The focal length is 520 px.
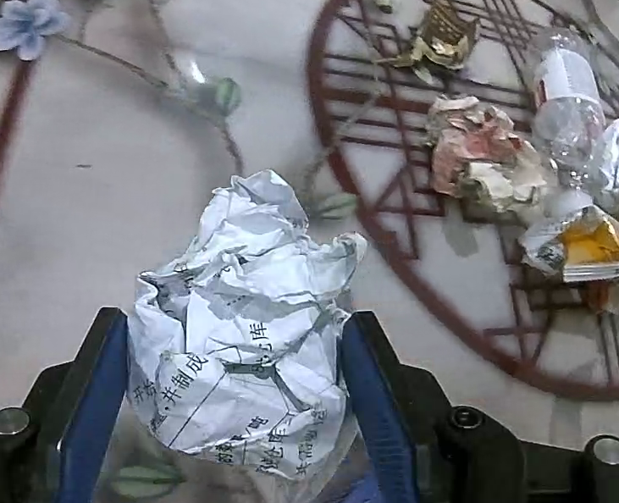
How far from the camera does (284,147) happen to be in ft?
0.991

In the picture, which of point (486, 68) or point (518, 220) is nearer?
point (518, 220)

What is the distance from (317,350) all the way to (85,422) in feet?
0.170

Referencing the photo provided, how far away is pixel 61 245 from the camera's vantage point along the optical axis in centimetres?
23.7

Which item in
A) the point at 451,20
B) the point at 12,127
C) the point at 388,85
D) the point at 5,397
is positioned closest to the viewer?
the point at 5,397

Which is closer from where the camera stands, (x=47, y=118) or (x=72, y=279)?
(x=72, y=279)

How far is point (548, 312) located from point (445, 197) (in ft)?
0.332

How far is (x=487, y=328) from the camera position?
0.955ft

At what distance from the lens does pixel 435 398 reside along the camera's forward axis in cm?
9.1

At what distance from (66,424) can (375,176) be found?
0.859 ft

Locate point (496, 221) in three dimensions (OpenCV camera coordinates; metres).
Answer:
(0.124, -0.017, 0.328)

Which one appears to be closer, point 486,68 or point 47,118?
point 47,118

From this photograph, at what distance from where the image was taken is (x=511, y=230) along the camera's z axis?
0.329 m

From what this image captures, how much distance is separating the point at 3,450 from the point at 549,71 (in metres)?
0.401

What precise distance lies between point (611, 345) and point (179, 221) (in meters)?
0.297

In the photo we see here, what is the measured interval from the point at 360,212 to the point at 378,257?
1.16 inches

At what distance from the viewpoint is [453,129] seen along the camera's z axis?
30.7cm

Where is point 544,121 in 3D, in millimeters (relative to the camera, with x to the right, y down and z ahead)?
(176, -89, 349)

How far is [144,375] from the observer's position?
105 millimetres

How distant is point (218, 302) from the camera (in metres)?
0.109

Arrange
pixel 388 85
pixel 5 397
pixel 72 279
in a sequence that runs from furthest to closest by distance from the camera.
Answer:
pixel 388 85
pixel 72 279
pixel 5 397

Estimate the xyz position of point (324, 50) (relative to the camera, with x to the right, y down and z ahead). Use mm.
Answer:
(13, -142, 350)

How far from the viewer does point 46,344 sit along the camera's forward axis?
21.6 cm
